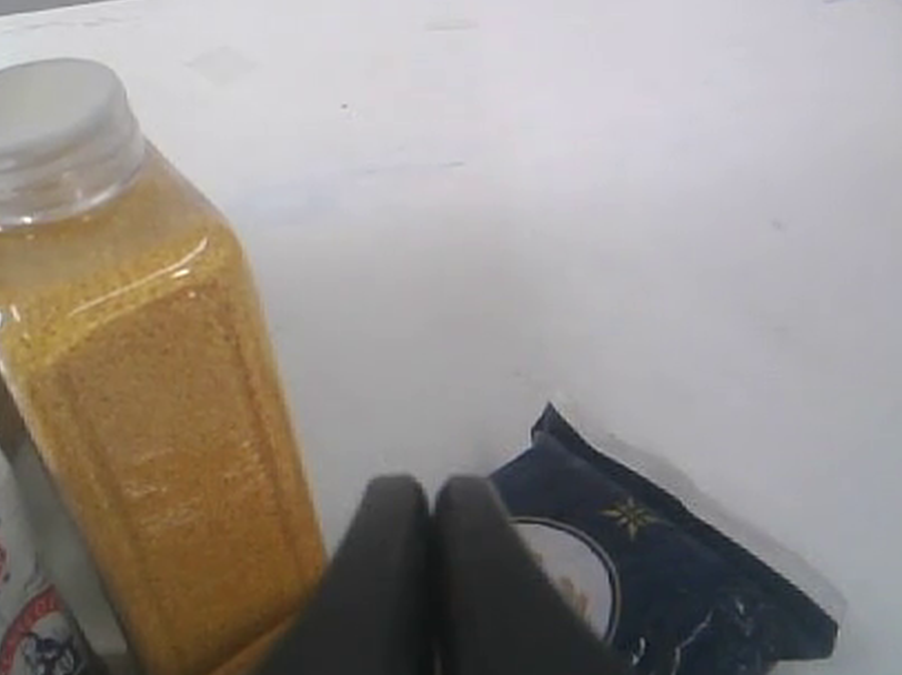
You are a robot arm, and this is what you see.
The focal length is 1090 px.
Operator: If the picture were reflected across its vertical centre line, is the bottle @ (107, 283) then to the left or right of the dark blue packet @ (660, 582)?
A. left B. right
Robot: B
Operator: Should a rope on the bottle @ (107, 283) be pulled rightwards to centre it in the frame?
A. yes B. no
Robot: A
